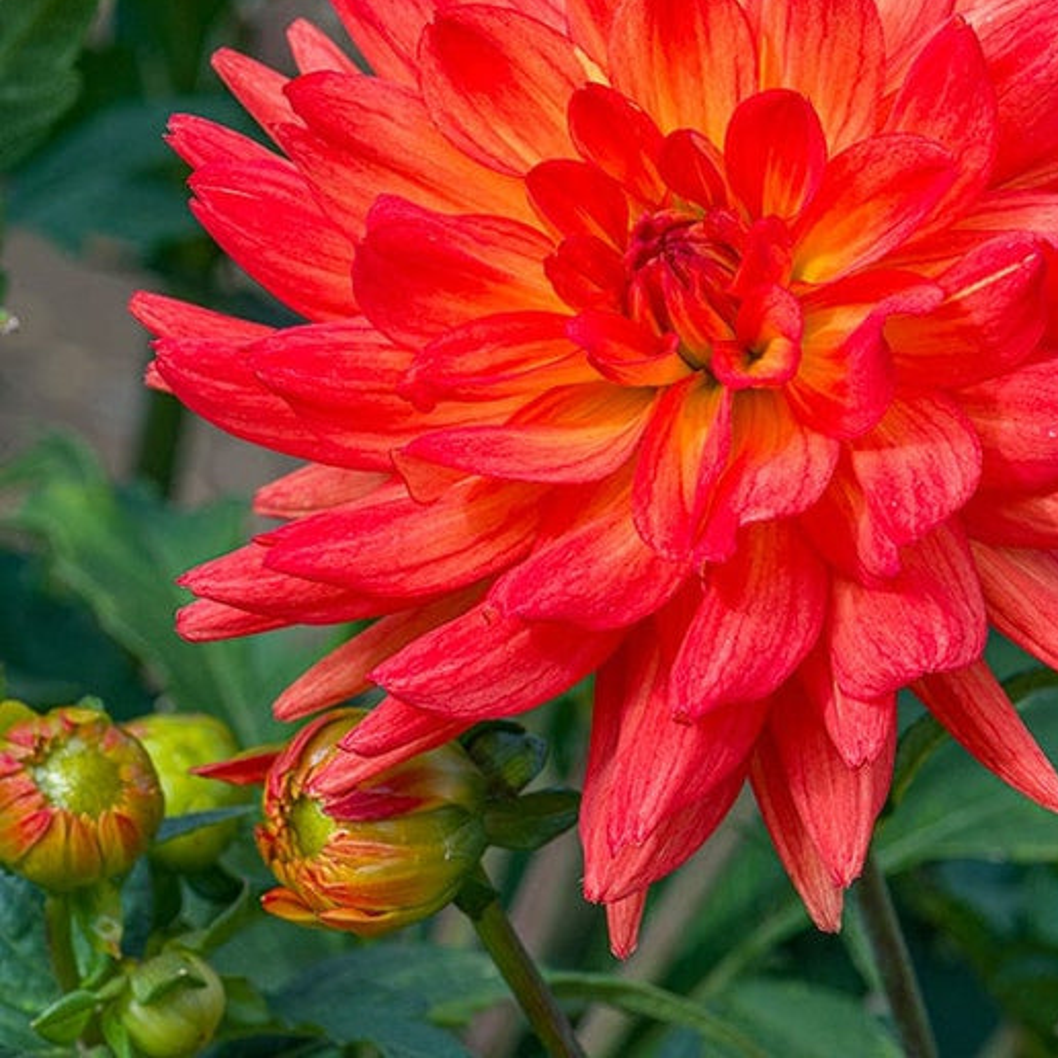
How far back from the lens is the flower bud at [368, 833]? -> Depth: 385 mm.
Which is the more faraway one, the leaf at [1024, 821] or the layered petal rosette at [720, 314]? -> Looks like the leaf.
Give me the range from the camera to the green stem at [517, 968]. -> 401 mm from the camera.
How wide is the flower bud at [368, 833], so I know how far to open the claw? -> Around 25 mm across.
